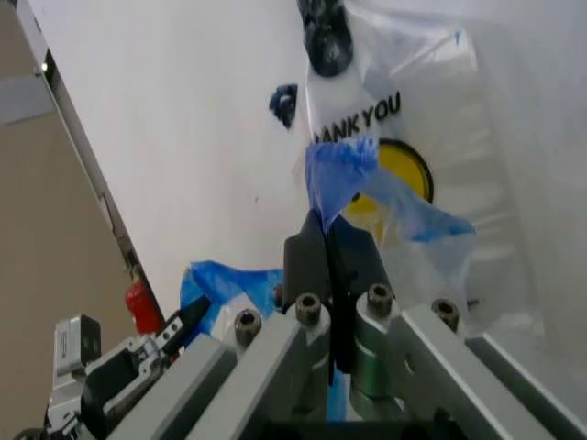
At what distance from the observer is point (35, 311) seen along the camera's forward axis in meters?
1.69

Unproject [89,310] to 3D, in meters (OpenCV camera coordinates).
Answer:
(-1.289, 0.432, 1.891)

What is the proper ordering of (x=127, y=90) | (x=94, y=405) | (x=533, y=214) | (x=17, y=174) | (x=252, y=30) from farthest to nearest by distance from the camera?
1. (x=17, y=174)
2. (x=127, y=90)
3. (x=252, y=30)
4. (x=533, y=214)
5. (x=94, y=405)

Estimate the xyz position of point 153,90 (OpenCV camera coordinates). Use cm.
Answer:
(-29.1, -20.9, 63.1)

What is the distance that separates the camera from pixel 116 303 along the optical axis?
202.8 centimetres

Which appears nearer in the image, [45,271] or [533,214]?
[533,214]

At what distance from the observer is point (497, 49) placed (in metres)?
0.31

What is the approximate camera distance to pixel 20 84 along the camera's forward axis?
73.35 inches

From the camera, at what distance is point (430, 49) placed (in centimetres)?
31.1

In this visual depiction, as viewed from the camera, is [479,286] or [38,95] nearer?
[479,286]

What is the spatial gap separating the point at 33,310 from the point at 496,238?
2.21 meters

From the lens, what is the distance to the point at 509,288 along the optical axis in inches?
13.46

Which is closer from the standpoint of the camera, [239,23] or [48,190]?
[239,23]

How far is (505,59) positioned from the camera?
0.30 metres

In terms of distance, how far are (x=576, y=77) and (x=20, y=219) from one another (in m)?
2.36

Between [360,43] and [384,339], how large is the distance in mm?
341

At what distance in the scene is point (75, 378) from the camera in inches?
10.87

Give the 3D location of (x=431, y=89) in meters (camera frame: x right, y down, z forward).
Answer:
(0.155, -0.108, 0.323)

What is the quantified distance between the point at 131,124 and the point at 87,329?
0.52m

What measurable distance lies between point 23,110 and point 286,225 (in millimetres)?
2183

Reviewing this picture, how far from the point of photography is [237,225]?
24.17 inches

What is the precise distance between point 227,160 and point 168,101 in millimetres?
172

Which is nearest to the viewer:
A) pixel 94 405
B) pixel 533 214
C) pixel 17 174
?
pixel 94 405
